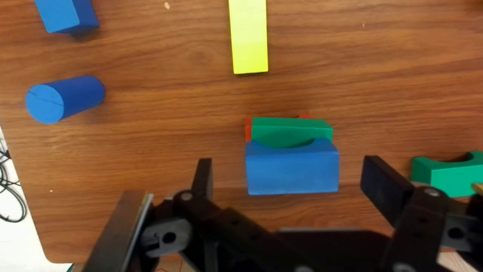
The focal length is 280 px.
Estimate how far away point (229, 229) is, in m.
0.087
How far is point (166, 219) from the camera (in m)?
0.110
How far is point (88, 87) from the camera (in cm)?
24.2
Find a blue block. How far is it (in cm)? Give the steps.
Position in the image: (297, 170)
Edge pixels: (246, 168), (338, 164)
Size in the image = sqrt((338 - 246)^2 + (168 - 164)^2) = 92 px
Actual size ≈ 6.0 cm
Depth = focal length * actual size / size in the image = 280 * 6.0 / 92 = 18.3 cm
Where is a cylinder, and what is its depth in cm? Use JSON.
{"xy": [57, 99], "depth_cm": 20.8}
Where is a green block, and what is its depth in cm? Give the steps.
Position in the image: (279, 132)
Edge pixels: (251, 132), (332, 134)
Size in the image = sqrt((332 - 251)^2 + (134 - 132)^2) = 81 px
Actual size ≈ 6.0 cm
Depth = focal length * actual size / size in the image = 280 * 6.0 / 81 = 20.7 cm
